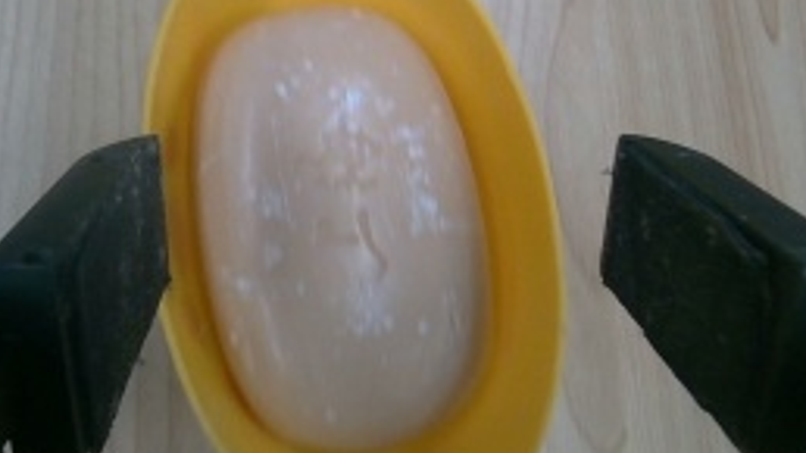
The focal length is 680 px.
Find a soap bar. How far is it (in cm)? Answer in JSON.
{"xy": [335, 185], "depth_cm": 12.8}
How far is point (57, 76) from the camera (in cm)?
18.4
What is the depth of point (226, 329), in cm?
12.6
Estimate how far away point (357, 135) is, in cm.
13.0
